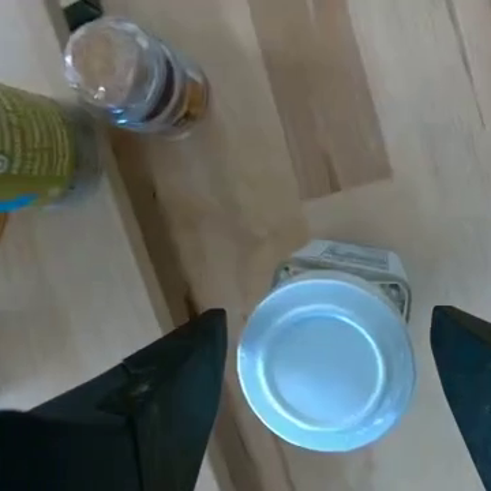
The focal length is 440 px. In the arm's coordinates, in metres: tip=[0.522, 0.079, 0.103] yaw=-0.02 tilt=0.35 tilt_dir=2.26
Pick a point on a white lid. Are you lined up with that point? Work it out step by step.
White lid: pixel (325, 362)
Going straight down, the gripper lands at: (333, 326)
Offset right in the picture ≈ -0.001 m
Offset up in the picture ≈ -0.008 m
Picture right, in the arm's axes = (cos(yaw), sin(yaw)) = (cos(-0.02), sin(-0.02)) = (1.000, -0.020)
Picture up, in the arm's axes = (-sin(yaw), cos(yaw)) = (0.020, 1.000)
Move = offset right · picture right + offset up · picture up = -0.001 · (1.000, -0.020) + (-0.008) · (0.020, 1.000) = (-0.001, -0.008) m
Goal = tip + move = (0.522, 0.079) + (-0.001, -0.008) = (0.521, 0.071) m
Length of the move = √((-0.001)² + (-0.008)²) = 0.008 m
Lined up (within 0.02 m)? 0.008 < 0.02, so yes
